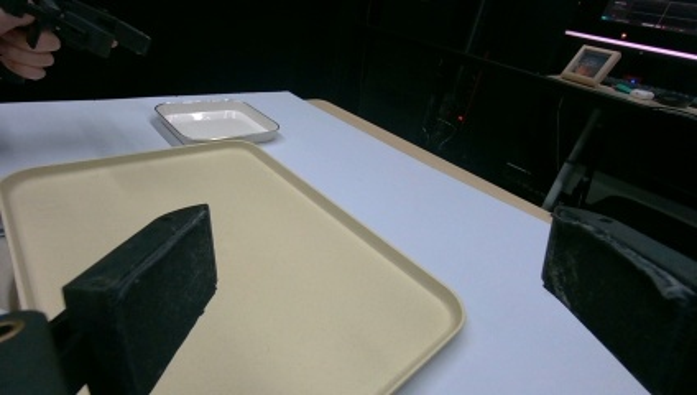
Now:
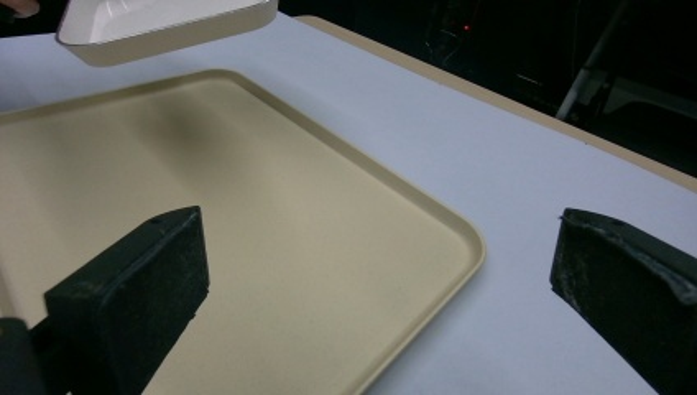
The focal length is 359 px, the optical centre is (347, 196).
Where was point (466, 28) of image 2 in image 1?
[460, 119]
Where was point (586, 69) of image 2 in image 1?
[569, 163]
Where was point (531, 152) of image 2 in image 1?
[511, 232]
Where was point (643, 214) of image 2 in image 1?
hidden
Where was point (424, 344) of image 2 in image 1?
out of view
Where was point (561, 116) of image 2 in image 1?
[548, 204]
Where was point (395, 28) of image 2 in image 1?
[395, 114]
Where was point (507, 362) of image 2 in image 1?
out of view
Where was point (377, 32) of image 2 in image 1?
[378, 115]
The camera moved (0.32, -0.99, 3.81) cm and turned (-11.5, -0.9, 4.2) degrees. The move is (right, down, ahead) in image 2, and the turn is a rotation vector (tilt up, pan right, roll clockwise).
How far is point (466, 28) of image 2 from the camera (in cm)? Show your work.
Match in image 1: (460, 119)
Lens distortion: small
Corrected for the turn = (460, 119) rotated by (11.5, 0.9, -4.2) degrees = (465, 29)
Shift in x = 465 - 466 = -1 px, too small to triangulate
Depth ≈ 182.8 cm
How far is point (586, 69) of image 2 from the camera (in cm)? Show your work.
Match in image 1: (569, 163)
Lens distortion: small
Corrected for the turn = (569, 163) rotated by (11.5, 0.9, -4.2) degrees = (581, 70)
Shift in x = 581 - 586 = -5 px, too small to triangulate
Depth ≈ 137.9 cm
